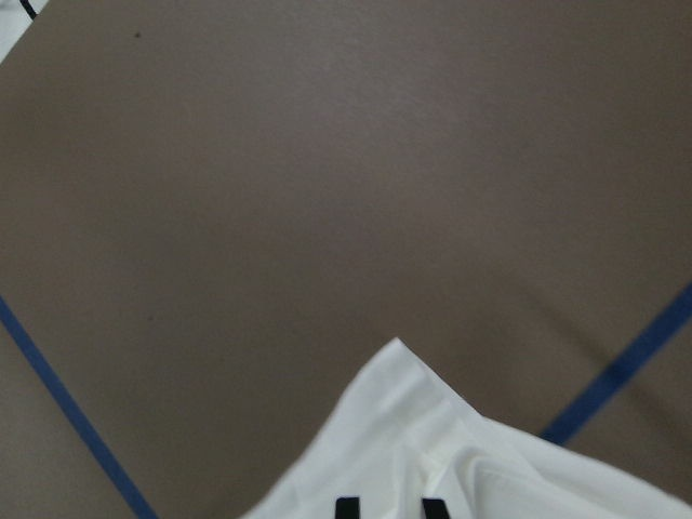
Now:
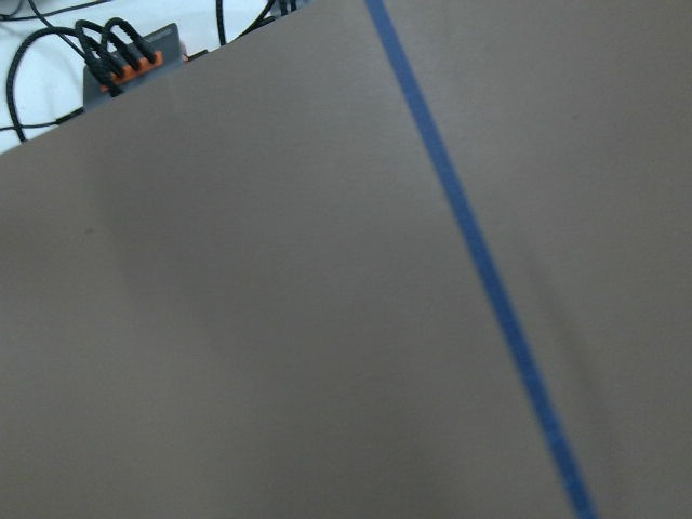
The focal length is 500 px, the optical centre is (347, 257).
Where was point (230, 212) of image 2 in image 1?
out of view
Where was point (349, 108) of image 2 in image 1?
out of view
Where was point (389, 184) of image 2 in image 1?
out of view
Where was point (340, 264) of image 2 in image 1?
out of view
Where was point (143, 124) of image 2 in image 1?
out of view
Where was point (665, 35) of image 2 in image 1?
out of view
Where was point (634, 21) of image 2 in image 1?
out of view
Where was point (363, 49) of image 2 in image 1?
out of view
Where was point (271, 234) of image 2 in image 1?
out of view
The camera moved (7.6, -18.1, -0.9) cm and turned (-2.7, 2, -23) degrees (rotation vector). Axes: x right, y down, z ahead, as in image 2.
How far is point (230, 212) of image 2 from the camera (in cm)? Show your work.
Match in image 1: out of view, so can't triangulate
Estimated depth ≈ 30.4 cm
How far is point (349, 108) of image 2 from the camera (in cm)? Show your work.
Match in image 1: out of view, so can't triangulate
Estimated depth ≈ 30.1 cm
